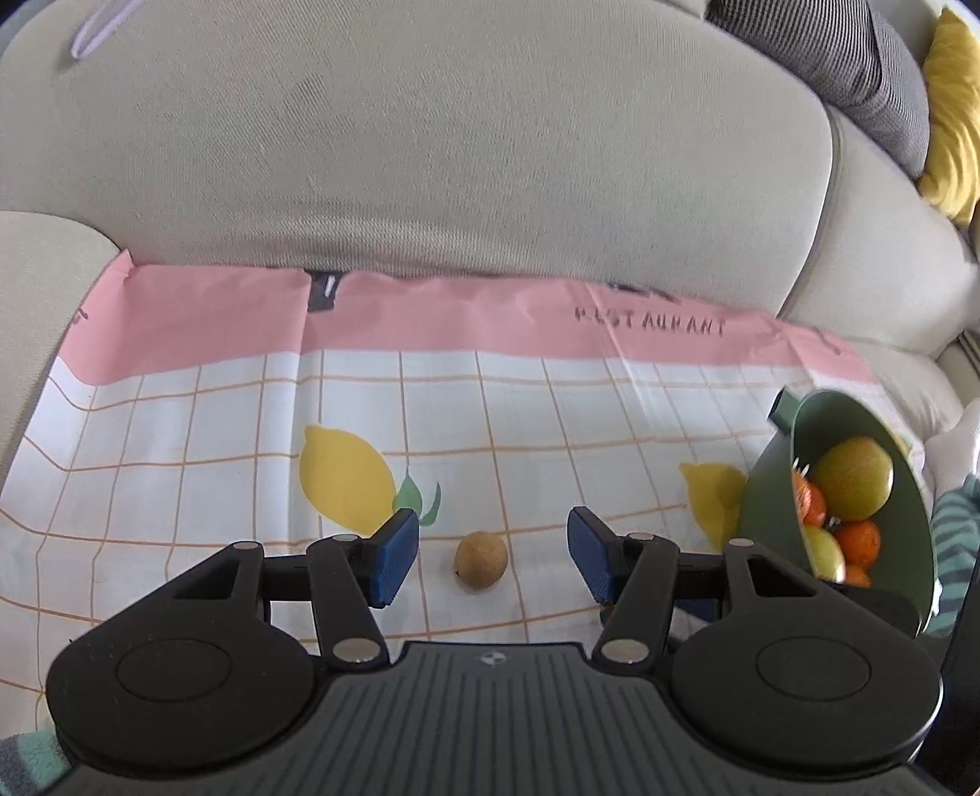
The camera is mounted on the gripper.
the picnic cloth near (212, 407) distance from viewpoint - 24cm.
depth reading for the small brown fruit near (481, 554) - 21cm.
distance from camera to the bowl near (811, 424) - 28cm.
